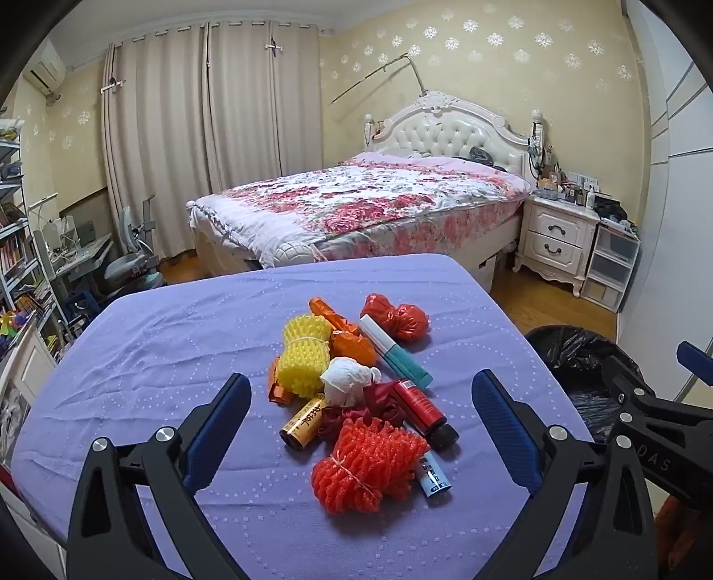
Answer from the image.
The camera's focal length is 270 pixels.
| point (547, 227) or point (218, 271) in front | point (547, 227) |
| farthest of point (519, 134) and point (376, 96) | point (376, 96) |
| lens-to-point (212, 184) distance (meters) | 2.3 |
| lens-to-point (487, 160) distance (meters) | 1.7 |
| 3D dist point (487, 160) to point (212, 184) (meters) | 2.5 |
